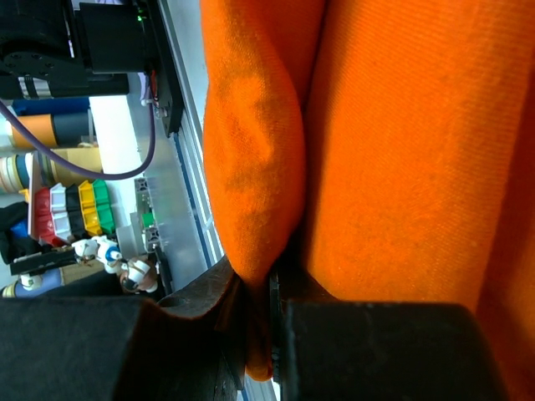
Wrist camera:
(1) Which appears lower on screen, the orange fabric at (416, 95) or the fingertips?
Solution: In the 2D image, the fingertips appear lower than the orange fabric at (416, 95).
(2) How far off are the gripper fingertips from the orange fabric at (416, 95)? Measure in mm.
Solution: Something like 97 mm.
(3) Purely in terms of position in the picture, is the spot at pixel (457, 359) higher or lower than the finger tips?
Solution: In the picture, the spot at pixel (457, 359) appears lower than the finger tips.
